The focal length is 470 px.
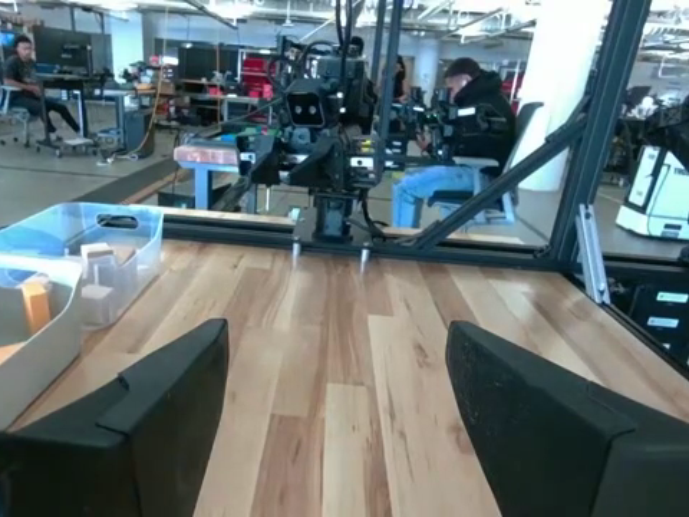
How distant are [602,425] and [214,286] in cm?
54.1

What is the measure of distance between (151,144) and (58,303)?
4.66 meters

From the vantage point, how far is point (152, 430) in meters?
0.06

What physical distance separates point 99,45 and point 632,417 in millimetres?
4983

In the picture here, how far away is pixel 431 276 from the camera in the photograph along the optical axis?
26.56 inches

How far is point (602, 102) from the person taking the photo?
65.4cm

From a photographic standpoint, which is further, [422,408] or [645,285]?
[645,285]

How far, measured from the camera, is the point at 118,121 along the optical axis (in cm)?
439.6

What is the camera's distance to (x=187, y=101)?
4181 mm

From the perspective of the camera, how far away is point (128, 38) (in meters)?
4.05

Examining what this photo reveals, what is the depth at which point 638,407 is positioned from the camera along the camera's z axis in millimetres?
71

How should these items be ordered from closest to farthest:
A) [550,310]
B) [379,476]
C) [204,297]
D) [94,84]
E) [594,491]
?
1. [594,491]
2. [379,476]
3. [204,297]
4. [550,310]
5. [94,84]

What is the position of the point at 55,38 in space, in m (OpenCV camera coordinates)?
(-2.588, -1.975, 3.936)

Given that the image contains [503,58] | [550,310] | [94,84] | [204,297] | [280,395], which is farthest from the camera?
[94,84]

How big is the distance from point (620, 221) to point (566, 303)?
12.628ft

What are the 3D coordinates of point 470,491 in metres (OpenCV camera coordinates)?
(0.082, 0.155, 0.313)

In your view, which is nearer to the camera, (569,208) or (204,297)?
(204,297)

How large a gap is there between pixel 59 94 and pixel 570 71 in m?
4.52

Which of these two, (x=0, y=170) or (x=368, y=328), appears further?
(x=0, y=170)

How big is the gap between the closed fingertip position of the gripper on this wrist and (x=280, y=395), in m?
0.29

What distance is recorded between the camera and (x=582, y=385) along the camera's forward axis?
7.7cm

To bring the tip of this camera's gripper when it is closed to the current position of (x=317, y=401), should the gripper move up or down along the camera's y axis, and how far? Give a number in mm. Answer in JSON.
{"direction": "down", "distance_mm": 98}

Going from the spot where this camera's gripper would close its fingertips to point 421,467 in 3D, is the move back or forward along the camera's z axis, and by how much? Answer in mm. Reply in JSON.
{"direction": "forward", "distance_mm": 218}

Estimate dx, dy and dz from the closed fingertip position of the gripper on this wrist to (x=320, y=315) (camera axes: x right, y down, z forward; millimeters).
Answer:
(-29, 44, 418)

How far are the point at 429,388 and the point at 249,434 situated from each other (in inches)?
6.60

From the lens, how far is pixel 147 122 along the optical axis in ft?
14.40

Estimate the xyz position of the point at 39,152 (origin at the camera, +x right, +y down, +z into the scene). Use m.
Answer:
(-3.477, -1.205, 4.998)
